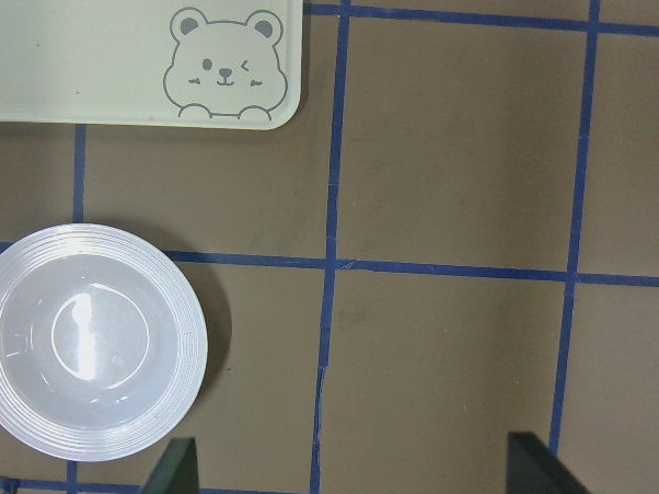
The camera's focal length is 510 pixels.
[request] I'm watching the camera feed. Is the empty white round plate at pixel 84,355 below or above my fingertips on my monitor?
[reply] above
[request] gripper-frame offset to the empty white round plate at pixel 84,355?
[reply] left by 235 millimetres / down by 63 millimetres / forward by 332 millimetres
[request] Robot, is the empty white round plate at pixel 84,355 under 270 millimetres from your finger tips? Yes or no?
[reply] no
